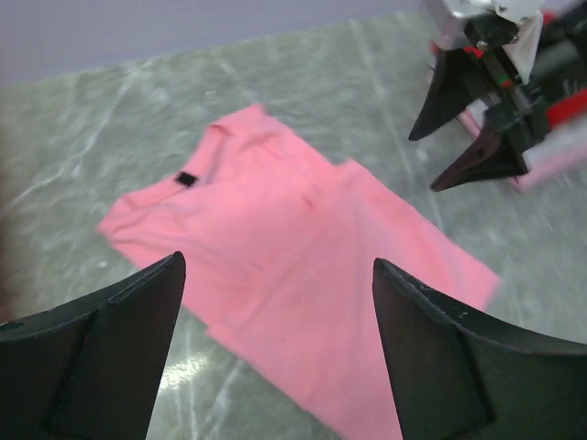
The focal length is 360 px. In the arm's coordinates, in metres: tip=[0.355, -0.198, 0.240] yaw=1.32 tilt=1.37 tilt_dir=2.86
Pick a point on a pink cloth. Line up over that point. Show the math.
Pink cloth: pixel (280, 231)
Spot straight below the gripper: (252, 347)
Error right in the picture ~ 0.024 m
Error up in the picture ~ 0.126 m
Picture right, in the arm's axes = (cos(yaw), sin(yaw)) = (cos(1.32), sin(1.32)) = (0.248, 0.969)
Picture up, in the arm's axes = (-sin(yaw), cos(yaw)) = (-0.969, 0.248)
Move = error right * picture right + error up * picture up = 0.024 * (0.248, 0.969) + 0.126 * (-0.969, 0.248) = (-0.116, 0.055) m
Target = tip + move = (0.355, -0.198) + (-0.116, 0.055) = (0.239, -0.143) m
Length of the move = sqrt((-0.116)**2 + 0.055**2) = 0.128 m
Lined up to begin with (within 0.02 m)? 0.128 >= 0.02, so no
